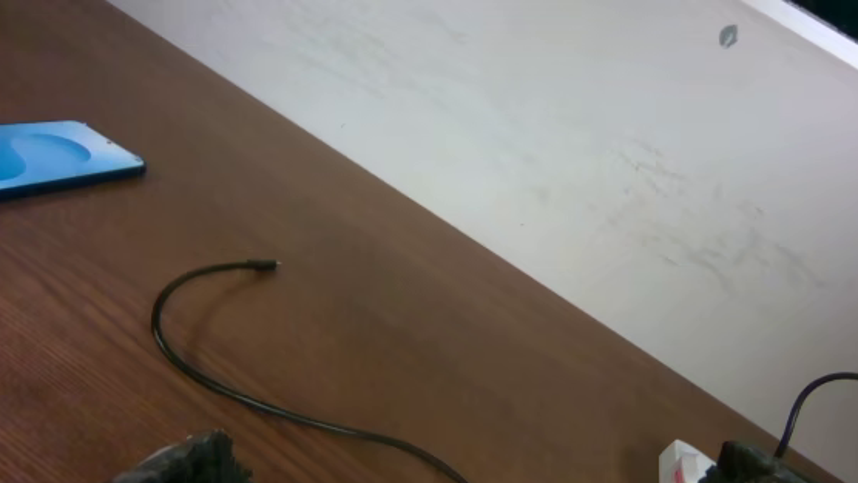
Operator check: the phone seen at column 48, row 155 left or right of TCP? Answer in a sentence. Pretty sure it's left.
After a 5 inches push forward along its pointing axis, is the end effector still shy of the phone seen at column 48, row 155? yes
